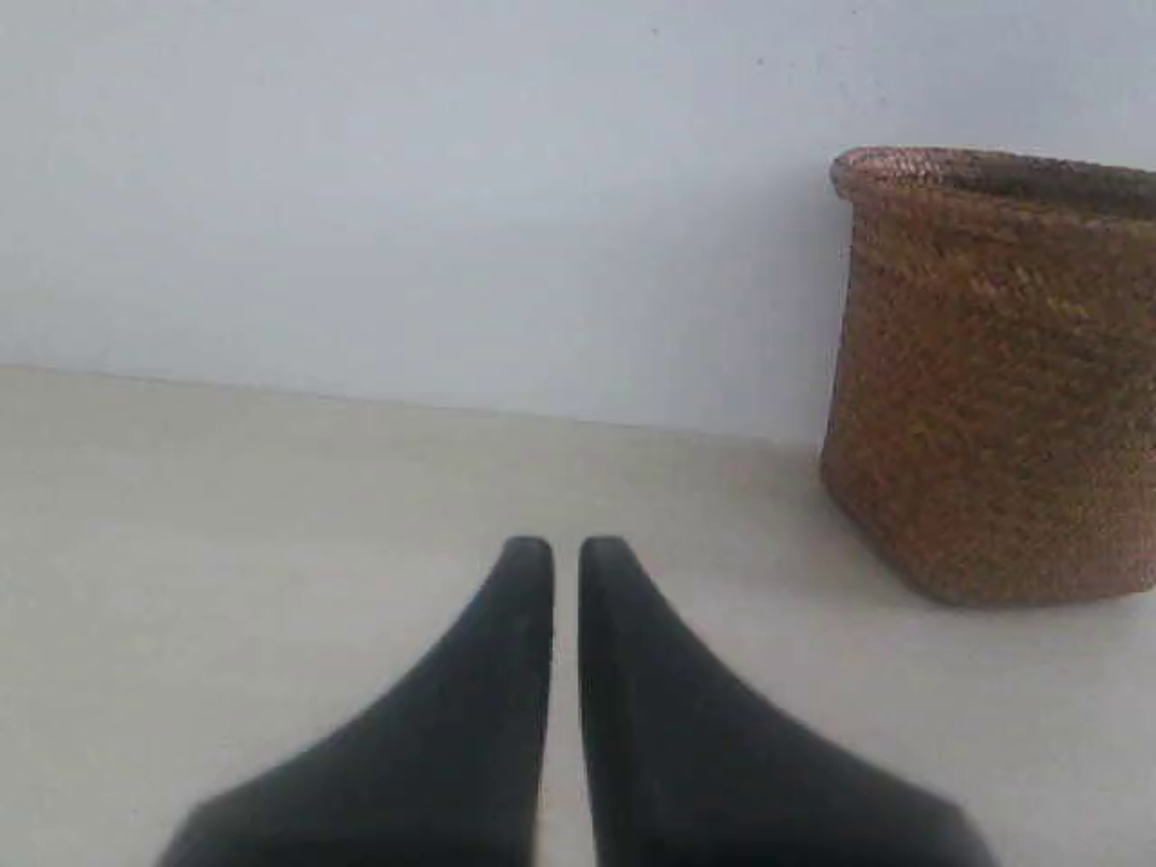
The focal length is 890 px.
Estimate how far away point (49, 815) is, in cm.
33.4
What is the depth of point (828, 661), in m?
0.465
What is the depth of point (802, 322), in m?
0.638
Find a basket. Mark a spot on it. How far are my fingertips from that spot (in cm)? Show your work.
Where the fingertips would meet: at (586, 630), depth ≈ 12.0 cm
Basket: at (994, 371), depth ≈ 44.5 cm
Ahead = object depth − fingertip depth = 44.5 − 12.0 = 32.5 cm
Right of the fingertips ≈ 20.7 cm
Down from the fingertips ≈ -4.3 cm
Total distance = √(ahead² + right² + down²) = √(32.5² + 20.7² + (-4.3)²) = 38.8 cm
